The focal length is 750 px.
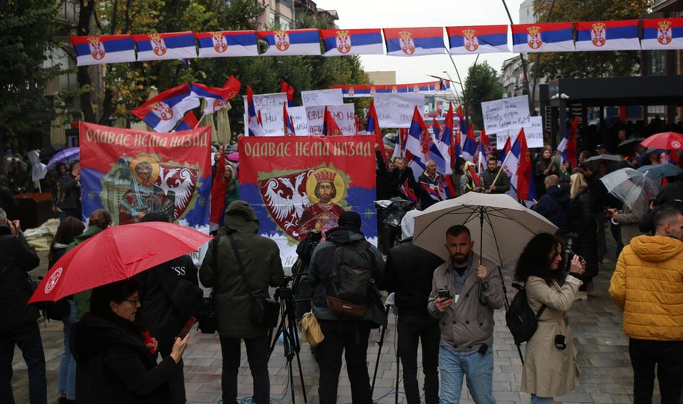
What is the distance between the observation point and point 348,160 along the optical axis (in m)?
8.49

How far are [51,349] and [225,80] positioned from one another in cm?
2720

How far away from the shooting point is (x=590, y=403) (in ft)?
21.3

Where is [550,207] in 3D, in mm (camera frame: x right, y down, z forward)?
(2803, 70, 10078)

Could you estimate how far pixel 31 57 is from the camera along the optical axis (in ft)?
40.6

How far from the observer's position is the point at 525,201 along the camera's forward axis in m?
13.6

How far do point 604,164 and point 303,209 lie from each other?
6.63 m

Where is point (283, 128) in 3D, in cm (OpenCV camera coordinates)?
(-126, -160, 1628)

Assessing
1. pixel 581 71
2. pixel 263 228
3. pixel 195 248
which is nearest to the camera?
pixel 195 248

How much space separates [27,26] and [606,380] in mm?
10118

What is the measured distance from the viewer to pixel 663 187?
29.6 feet

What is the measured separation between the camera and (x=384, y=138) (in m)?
20.0

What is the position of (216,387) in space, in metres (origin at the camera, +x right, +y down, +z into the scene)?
(-1.19, 1.77, 7.15)

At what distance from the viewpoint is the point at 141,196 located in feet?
29.1

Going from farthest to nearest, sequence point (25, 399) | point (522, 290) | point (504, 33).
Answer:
point (504, 33)
point (25, 399)
point (522, 290)

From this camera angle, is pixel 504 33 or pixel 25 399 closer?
pixel 25 399

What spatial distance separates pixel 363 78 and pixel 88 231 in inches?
2444

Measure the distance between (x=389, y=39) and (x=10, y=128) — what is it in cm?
677

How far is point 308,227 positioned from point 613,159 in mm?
5929

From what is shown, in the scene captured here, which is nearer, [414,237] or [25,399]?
[414,237]

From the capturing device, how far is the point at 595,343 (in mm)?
8391

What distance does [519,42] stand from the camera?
1368 centimetres

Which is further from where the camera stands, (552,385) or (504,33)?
(504,33)
